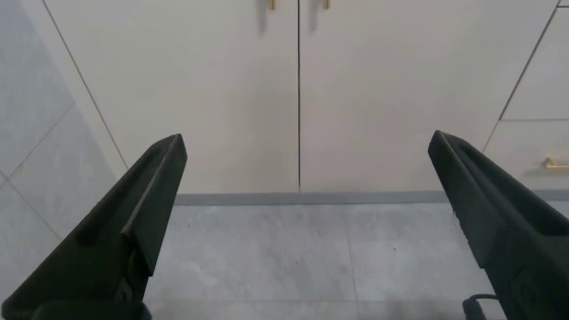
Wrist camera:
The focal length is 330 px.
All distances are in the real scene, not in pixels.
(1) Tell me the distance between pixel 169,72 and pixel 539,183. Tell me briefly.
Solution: It comes to 92.6 centimeters.
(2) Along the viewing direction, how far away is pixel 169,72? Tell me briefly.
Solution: About 59.6 centimeters from the camera.
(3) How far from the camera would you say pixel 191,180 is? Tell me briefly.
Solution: About 81.8 centimeters.
